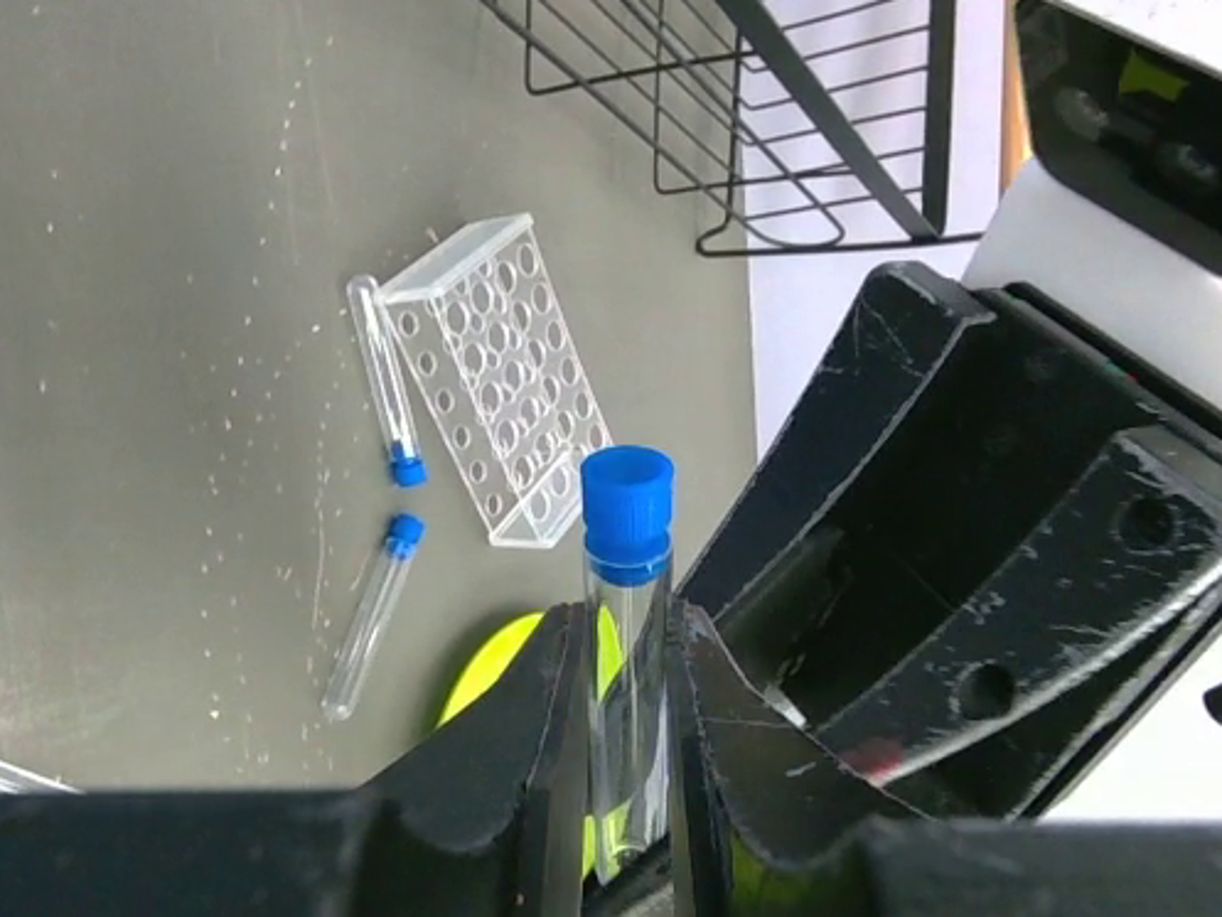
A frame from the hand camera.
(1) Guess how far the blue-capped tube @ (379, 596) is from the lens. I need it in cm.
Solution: 40.1 centimeters
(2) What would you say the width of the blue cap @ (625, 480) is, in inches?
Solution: 0.5 inches
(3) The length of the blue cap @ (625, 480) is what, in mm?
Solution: 19 millimeters
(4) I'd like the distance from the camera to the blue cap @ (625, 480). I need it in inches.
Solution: 5.0 inches
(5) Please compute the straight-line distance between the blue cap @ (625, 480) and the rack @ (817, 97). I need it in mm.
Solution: 329 millimeters
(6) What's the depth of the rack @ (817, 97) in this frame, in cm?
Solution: 39.8 centimeters
